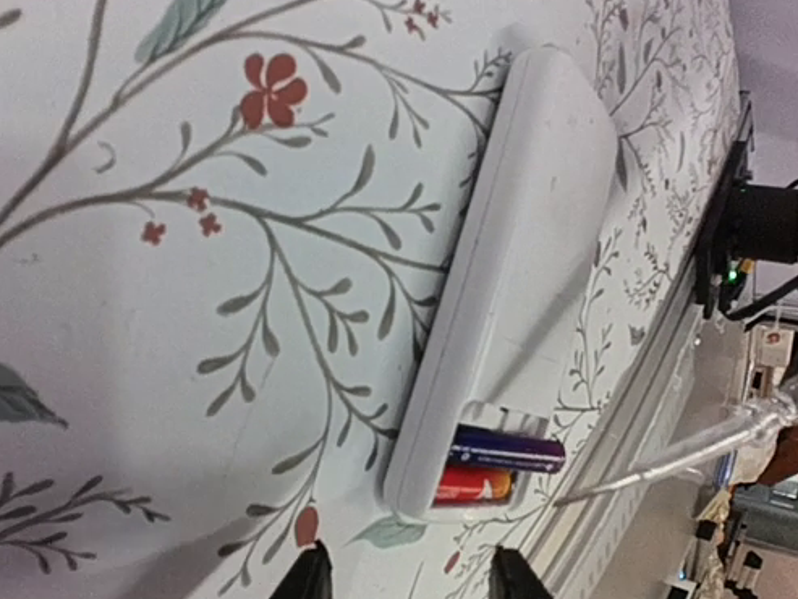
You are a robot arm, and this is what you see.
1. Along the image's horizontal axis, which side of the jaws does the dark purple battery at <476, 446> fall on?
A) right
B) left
A
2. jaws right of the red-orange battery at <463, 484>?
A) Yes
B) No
B
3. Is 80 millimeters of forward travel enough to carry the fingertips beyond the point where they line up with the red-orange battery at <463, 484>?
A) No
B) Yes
B
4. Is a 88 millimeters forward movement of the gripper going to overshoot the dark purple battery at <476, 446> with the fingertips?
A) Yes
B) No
A
